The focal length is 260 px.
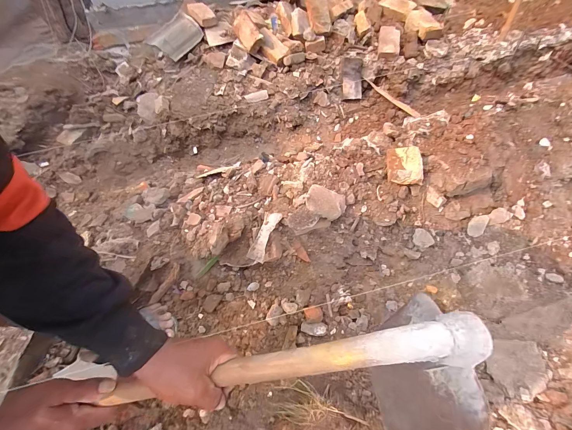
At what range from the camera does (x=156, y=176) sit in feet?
4.800

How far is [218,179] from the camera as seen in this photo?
982 millimetres

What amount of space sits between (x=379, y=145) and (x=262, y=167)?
45.0cm

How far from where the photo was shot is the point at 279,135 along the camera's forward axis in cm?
149.7

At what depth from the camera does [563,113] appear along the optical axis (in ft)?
3.054

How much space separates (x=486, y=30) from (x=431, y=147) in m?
1.396

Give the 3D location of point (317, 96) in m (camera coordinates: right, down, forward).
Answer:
(0.185, -0.691, 1.526)

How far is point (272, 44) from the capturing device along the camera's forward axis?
149.7 cm

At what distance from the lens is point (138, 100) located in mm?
1563

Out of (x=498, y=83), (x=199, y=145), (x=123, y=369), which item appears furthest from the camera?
(x=498, y=83)

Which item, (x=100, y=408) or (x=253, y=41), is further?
(x=253, y=41)

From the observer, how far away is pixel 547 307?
28.78 inches

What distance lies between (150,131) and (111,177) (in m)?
0.358

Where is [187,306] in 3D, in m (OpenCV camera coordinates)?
(-0.310, 0.288, 0.820)

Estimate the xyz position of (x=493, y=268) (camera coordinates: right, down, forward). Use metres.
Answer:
(0.687, 0.177, 0.865)

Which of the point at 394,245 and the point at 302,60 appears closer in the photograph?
the point at 394,245

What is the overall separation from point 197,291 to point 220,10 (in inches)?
70.63

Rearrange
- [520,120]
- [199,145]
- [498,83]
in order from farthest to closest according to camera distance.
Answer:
1. [498,83]
2. [199,145]
3. [520,120]

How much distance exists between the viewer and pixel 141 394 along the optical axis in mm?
333

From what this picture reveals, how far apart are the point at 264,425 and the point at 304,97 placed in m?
1.466

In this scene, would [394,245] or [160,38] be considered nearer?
[394,245]

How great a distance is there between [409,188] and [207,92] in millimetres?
1125

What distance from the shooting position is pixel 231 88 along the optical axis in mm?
1437
